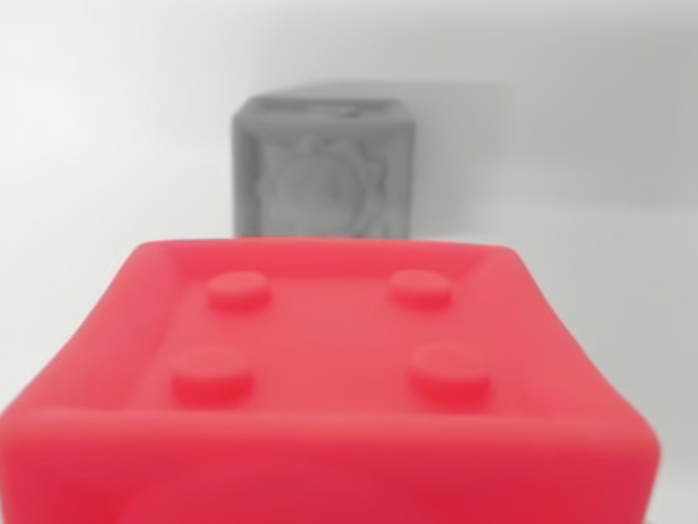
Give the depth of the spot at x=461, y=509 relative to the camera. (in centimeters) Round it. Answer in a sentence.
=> The distance between the lens and the spot at x=461, y=509 is 7 cm.
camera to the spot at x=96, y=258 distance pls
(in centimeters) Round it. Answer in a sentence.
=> Along the camera's viewing axis, the spot at x=96, y=258 is 29 cm out.
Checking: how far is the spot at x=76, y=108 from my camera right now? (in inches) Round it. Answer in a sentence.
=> The camera is separated from the spot at x=76, y=108 by 11 in.
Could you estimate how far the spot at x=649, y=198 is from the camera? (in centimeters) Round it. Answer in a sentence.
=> The estimated depth of the spot at x=649, y=198 from the camera is 29 cm.
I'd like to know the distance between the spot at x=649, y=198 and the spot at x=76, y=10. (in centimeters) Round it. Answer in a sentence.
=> The actual distance between the spot at x=649, y=198 and the spot at x=76, y=10 is close to 21 cm.
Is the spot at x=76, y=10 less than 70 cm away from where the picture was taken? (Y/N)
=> Y
